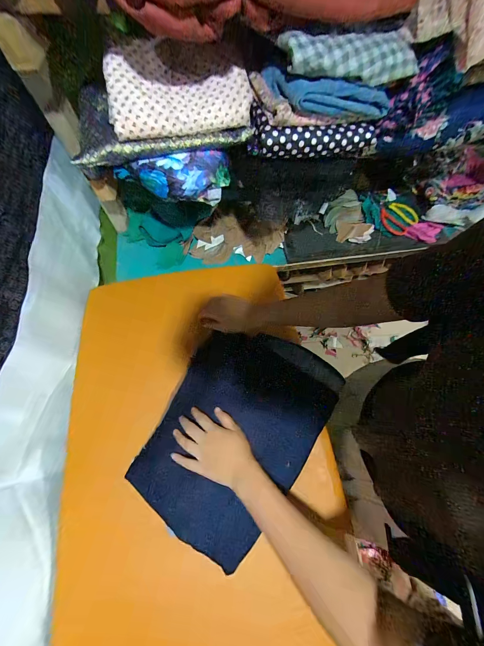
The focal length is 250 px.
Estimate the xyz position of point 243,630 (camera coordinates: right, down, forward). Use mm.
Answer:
(4, 637, 522)

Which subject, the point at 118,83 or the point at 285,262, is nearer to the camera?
the point at 118,83

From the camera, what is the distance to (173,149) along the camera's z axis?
0.484 meters

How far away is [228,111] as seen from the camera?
0.457 m

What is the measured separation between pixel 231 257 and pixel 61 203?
0.445m

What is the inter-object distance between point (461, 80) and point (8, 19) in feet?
2.424

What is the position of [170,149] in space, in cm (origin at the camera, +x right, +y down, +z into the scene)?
(-13.7, -33.4, 48.4)

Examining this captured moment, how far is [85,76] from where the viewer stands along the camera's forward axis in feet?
1.508

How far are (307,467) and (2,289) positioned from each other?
59.6 cm

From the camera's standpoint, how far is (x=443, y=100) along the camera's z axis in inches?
19.79

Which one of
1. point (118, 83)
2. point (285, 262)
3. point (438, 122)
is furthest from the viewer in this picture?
point (285, 262)

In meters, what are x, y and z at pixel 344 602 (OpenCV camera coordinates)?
(0.101, 0.277, 0.250)

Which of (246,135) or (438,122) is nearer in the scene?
(246,135)

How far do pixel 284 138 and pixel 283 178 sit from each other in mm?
114

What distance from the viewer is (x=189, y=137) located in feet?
1.550

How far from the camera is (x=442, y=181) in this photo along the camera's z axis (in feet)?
2.801

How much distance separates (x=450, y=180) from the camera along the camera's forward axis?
85.7 centimetres

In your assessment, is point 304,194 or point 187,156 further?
point 304,194

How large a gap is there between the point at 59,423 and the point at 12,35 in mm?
630

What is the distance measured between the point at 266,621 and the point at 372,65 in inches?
41.87

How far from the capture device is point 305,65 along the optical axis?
15.10 inches

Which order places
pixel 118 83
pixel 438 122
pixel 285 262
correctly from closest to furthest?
1. pixel 118 83
2. pixel 438 122
3. pixel 285 262

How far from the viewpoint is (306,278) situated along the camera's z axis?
1.002 meters
